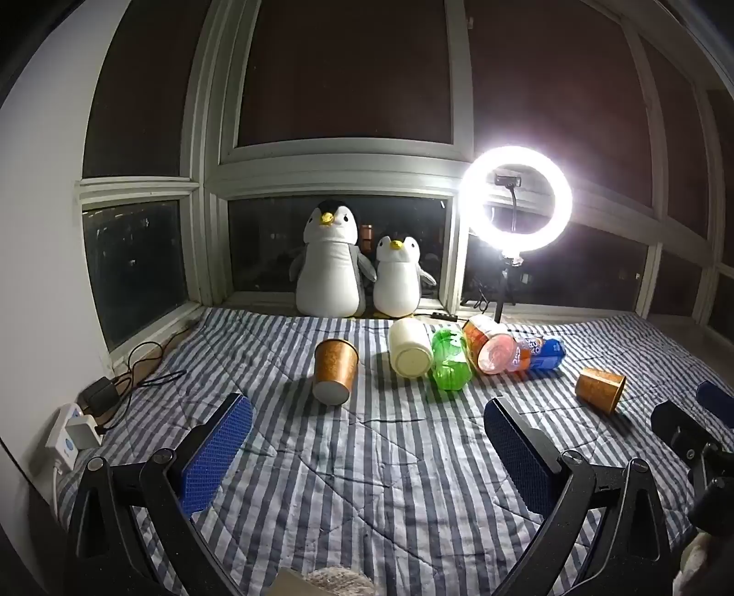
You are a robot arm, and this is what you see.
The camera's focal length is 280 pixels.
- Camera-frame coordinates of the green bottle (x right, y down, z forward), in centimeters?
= (13.3, 9.3, 42.7)
